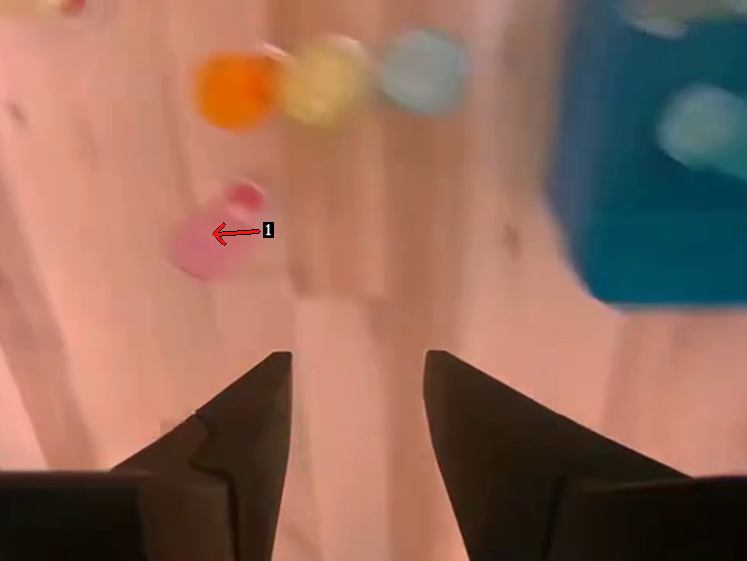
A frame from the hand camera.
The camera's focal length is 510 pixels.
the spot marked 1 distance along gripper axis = 5.5 in
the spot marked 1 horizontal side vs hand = left
